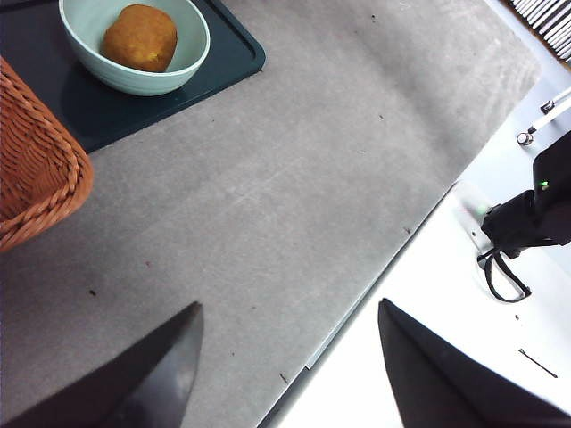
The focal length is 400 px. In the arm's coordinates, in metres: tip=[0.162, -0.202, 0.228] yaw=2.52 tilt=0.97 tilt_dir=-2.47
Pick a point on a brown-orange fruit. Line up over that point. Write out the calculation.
Brown-orange fruit: pixel (139, 37)
Where the gripper would land: (183, 402)
Offset right in the picture ≈ -0.086 m
Offset up in the picture ≈ 0.275 m
Picture right, in the arm's axes = (cos(yaw), sin(yaw)) = (cos(2.52), sin(2.52)) = (-0.813, 0.582)
Picture up, in the arm's axes = (-sin(yaw), cos(yaw)) = (-0.582, -0.813)
Move = offset right × picture right + offset up × picture up = -0.086 × (-0.813, 0.582) + 0.275 × (-0.582, -0.813) = (-0.090, -0.274) m
Goal = tip + move = (0.162, -0.202) + (-0.090, -0.274) = (0.072, -0.476) m
Distance to move = √((-0.090)² + (-0.274)²) = 0.288 m
Lined up before the move (within 0.02 m)? 0.288 ≥ 0.02, so no
